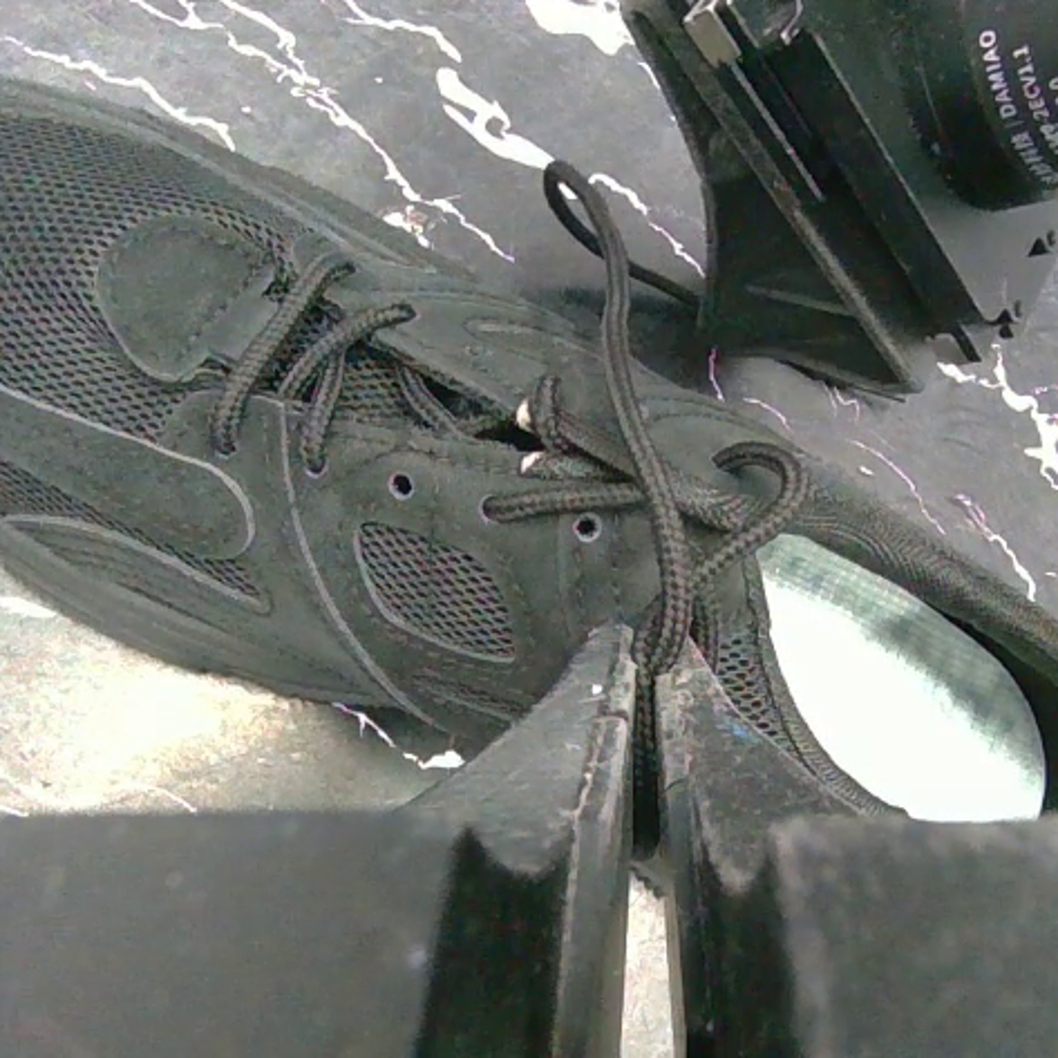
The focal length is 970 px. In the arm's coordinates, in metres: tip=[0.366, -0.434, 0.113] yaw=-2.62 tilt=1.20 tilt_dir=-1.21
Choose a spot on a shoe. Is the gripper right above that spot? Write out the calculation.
Shoe: at (303, 459)
Where the gripper would land: (500, 705)
Error right in the picture ~ -0.051 m
Error up in the picture ~ 0.029 m
Picture right, in the arm's axes = (cos(yaw), sin(yaw)) = (cos(-2.62), sin(-2.62)) = (-0.867, -0.498)
Picture up, in the arm's axes = (-sin(yaw), cos(yaw)) = (0.498, -0.867)
Move = error right * picture right + error up * picture up = -0.051 * (-0.867, -0.498) + 0.029 * (0.498, -0.867) = (0.059, 0.000) m
Target = tip + move = (0.366, -0.434) + (0.059, 0.000) = (0.425, -0.434) m
Distance to move = sqrt(0.059**2 + 0.000**2) = 0.059 m
Lined up (within 0.02 m)? 0.059 >= 0.02, so no
